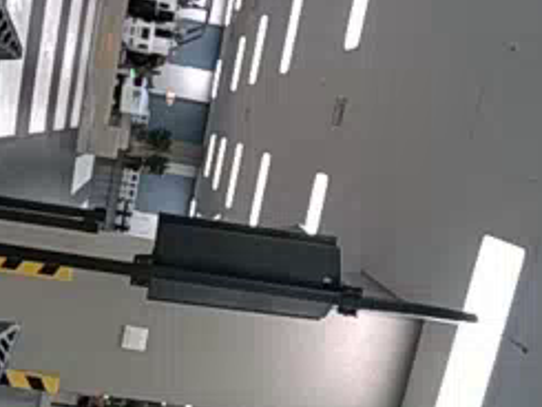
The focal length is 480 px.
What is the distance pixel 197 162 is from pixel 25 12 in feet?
24.557

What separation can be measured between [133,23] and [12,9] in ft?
17.035

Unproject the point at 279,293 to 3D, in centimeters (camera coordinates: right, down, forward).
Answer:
(2.4, 31.7, 173.6)

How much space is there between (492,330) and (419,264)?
63.4 cm

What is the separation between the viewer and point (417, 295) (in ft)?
9.107

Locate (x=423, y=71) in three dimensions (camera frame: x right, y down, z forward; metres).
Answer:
(0.907, -0.803, 3.058)

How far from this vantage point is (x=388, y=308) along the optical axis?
6.015ft

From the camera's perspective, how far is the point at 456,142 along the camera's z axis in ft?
8.742

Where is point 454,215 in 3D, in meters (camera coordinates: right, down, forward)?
(0.905, 0.058, 2.585)

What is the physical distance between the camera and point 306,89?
526.2cm

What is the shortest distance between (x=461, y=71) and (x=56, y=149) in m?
3.602

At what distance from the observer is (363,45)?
3.967 meters

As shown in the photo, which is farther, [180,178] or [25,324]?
[180,178]

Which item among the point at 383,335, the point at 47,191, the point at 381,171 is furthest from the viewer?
the point at 47,191

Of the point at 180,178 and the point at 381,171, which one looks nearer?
the point at 381,171

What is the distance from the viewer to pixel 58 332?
2.248 metres

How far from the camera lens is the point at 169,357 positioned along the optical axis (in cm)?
239.8

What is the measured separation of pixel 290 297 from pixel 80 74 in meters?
4.458

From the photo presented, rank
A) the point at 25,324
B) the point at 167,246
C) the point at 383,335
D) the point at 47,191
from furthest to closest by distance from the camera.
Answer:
the point at 47,191 → the point at 383,335 → the point at 25,324 → the point at 167,246

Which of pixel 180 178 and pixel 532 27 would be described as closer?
pixel 532 27

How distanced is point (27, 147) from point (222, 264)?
2575 mm

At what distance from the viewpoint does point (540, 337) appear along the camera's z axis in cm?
199.2

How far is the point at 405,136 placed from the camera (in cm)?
314.4
